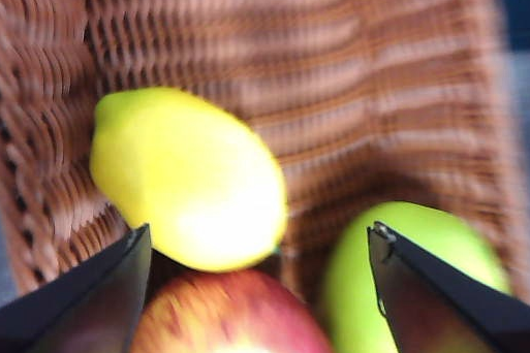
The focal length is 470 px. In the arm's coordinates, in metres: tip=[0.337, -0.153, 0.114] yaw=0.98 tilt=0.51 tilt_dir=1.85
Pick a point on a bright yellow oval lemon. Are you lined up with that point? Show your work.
Bright yellow oval lemon: at (187, 180)
Going straight down, the gripper lands at: (226, 233)
Offset right in the image ≈ -0.012 m
Offset up in the image ≈ 0.018 m
Image right, in the arm's axes = (cos(yaw), sin(yaw)) = (cos(0.98), sin(0.98)) = (0.557, 0.830)
Image up, in the arm's axes = (-sin(yaw), cos(yaw)) = (-0.830, 0.557)
Move = offset right × image right + offset up × image up = -0.012 × (0.557, 0.830) + 0.018 × (-0.830, 0.557) = (-0.022, 0.000) m
Target = tip + move = (0.337, -0.153) + (-0.022, 0.000) = (0.315, -0.153) m
Length of the move = √((-0.022)² + 0.000²) = 0.022 m
Lined up (within 0.02 m)? 0.022 ≥ 0.02, so no
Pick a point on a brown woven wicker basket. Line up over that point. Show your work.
Brown woven wicker basket: at (266, 30)
Going straight down, the gripper lands at: (226, 233)
Offset right in the image ≈ 0.035 m
Offset up in the image ≈ 0.086 m
Image right, in the arm's axes = (cos(yaw), sin(yaw)) = (cos(0.98), sin(0.98)) = (0.557, 0.830)
Image up, in the arm's axes = (-sin(yaw), cos(yaw)) = (-0.830, 0.557)
Move = offset right × image right + offset up × image up = 0.035 × (0.557, 0.830) + 0.086 × (-0.830, 0.557) = (-0.052, 0.077) m
Target = tip + move = (0.337, -0.153) + (-0.052, 0.077) = (0.285, -0.076) m
Length of the move = √((-0.052)² + 0.077²) = 0.093 m
Already lined up (within 0.02 m)? 0.093 ≥ 0.02, so no
